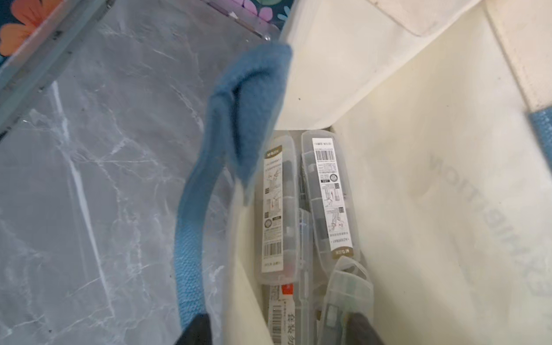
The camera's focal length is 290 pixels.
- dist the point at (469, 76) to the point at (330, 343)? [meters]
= 0.206
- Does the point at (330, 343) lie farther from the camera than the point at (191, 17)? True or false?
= false
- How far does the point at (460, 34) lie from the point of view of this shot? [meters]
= 0.150
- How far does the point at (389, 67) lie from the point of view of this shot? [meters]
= 0.168
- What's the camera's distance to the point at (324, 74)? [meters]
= 0.189
